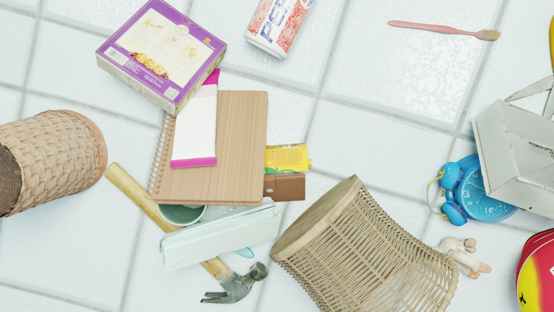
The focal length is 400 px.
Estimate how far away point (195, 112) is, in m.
0.621
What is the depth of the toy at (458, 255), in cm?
68.5
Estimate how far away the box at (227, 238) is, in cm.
64.3
